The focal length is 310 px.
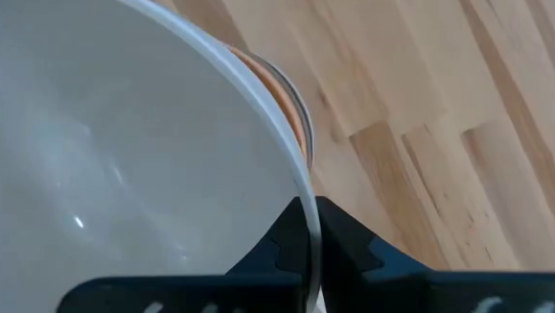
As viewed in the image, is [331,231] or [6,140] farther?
[6,140]

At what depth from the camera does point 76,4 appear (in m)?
0.103

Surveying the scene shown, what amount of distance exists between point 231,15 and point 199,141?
0.706 ft

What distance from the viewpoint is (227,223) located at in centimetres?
13.6

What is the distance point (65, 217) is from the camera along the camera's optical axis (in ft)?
0.468

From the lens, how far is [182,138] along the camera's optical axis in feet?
0.419

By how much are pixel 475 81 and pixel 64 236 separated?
320mm

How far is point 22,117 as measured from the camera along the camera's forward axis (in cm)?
12.8

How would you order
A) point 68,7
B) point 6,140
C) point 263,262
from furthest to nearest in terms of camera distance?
point 6,140 > point 68,7 > point 263,262

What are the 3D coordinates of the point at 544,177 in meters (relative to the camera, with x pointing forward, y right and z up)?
(0.278, 0.246, -0.019)

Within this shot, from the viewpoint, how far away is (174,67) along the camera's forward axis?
0.363 ft

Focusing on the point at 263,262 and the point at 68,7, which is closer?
the point at 263,262

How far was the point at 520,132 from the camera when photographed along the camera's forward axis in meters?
0.274

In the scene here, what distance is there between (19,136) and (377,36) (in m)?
0.266

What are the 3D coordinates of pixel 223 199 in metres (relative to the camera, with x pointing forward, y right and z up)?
(0.133, -0.023, -0.018)

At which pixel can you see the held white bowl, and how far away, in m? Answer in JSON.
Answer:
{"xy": [115, 156], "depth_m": 0.139}

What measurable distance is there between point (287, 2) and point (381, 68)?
10.6 centimetres

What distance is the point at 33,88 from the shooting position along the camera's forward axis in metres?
0.124
